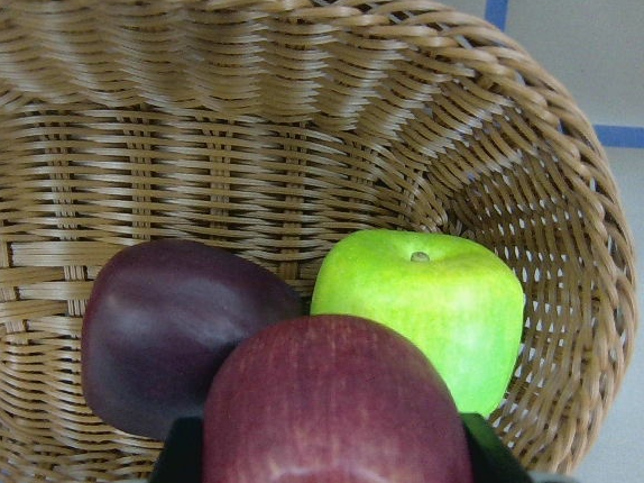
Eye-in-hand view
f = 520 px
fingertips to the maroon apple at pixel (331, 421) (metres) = 0.042
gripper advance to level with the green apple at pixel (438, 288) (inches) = 0.9
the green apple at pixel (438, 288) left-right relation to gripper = right
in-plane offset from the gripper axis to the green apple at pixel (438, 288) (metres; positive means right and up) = (0.040, 0.042)
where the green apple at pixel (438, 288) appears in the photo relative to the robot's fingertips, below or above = above
